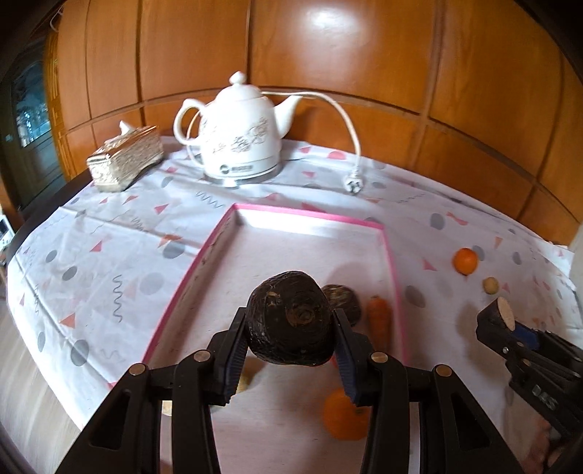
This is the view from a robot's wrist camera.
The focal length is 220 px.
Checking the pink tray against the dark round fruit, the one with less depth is the dark round fruit.
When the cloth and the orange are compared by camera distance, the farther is the cloth.
